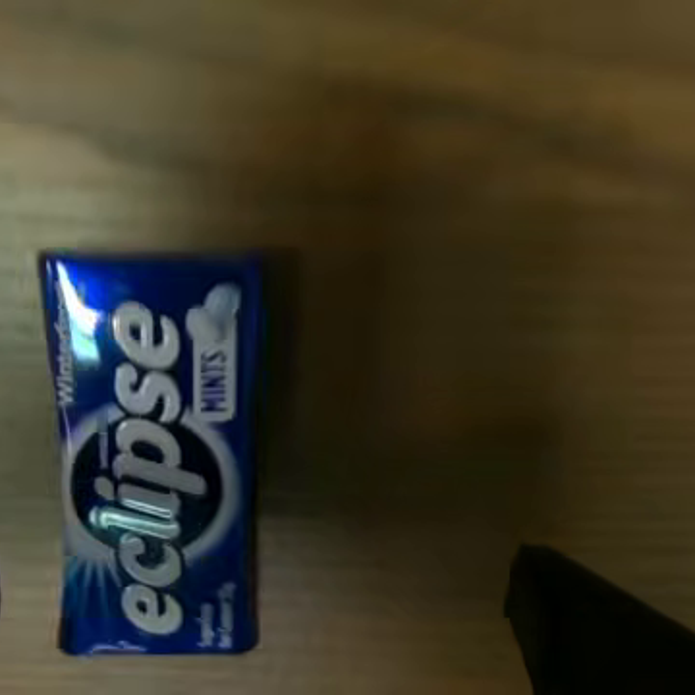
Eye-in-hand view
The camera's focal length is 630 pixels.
Operator: fingertips to the mint pack at pixel (159, 481), forward component along the gripper's axis only?
Robot: 1.6 centimeters more.
Operator: Determine the left-right offset of the mint pack at pixel (159, 481) from the fingertips.
Robot: Best guess: 1.9 centimeters to the left.
